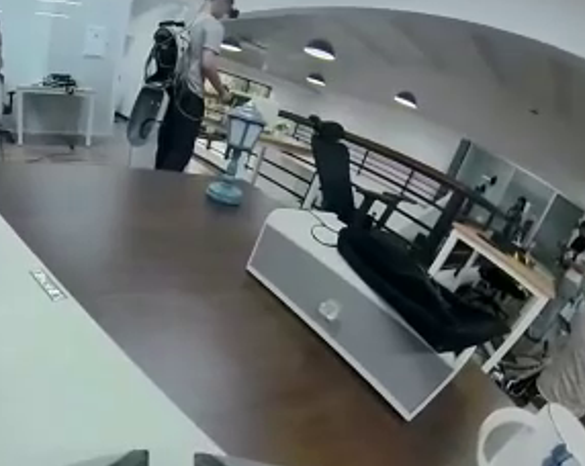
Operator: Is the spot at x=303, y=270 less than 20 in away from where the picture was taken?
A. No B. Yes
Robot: B
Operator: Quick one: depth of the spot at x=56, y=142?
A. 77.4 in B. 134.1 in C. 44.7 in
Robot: B
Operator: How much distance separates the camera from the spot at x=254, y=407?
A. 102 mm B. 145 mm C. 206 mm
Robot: C
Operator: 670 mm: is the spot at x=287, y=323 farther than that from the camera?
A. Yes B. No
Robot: B
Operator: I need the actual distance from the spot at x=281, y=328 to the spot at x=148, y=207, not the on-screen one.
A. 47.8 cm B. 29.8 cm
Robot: B
